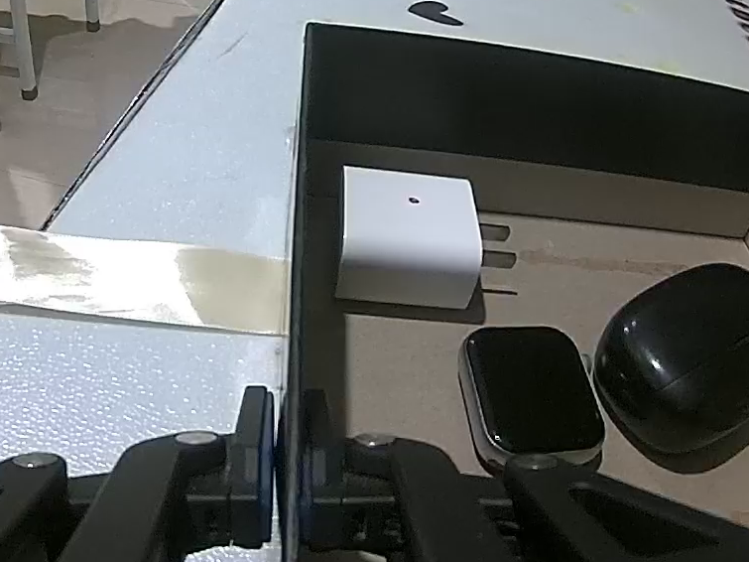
1. Counting pixel rows from the top of the image, which of the smartwatch or the white charger has the lower row index?
The white charger.
2. Is the pixel column number of the smartwatch lower than that of the image's centre column?
No.
3. Sweeping a vertical line from the image's left edge toward its right, would it reach the smartwatch before the white charger?
No.
4. If you covered the half of the photo that does show the black earbud case at column 697, row 353, which half would stay visible, left or right?
Left.
